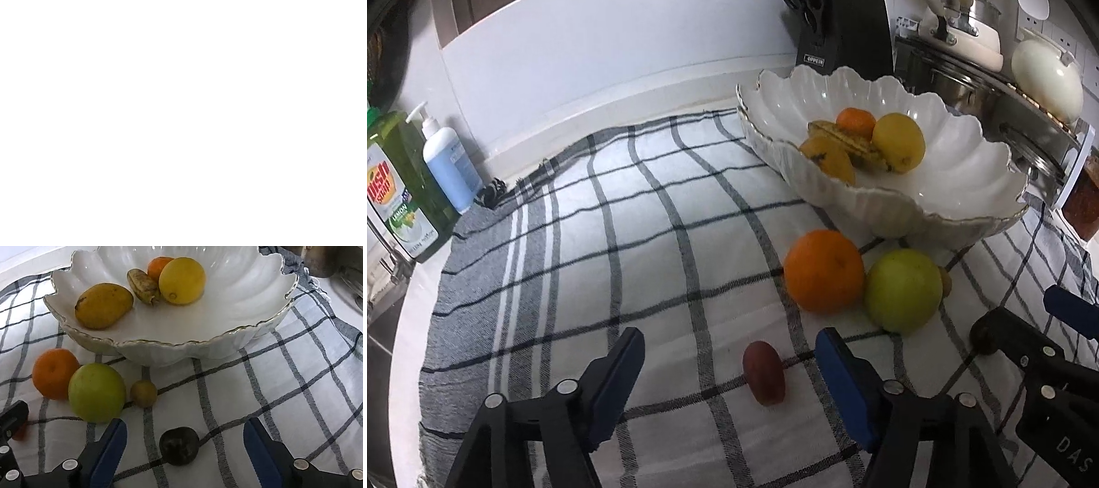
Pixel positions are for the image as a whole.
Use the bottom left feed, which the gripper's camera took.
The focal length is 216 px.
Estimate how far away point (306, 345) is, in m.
0.227
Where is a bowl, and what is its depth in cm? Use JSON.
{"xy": [251, 330], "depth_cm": 14.2}
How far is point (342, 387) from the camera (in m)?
0.192
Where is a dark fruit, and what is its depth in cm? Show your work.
Pixel: (179, 445)
Edges: (160, 451), (200, 441)
Size in pixels = sqrt((200 - 160)^2 + (451 - 441)^2) = 41 px
Actual size: about 2.9 cm
Depth = focal length * actual size / size in pixels = 216 * 2.9 / 41 = 15.3 cm
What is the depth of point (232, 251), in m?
0.289
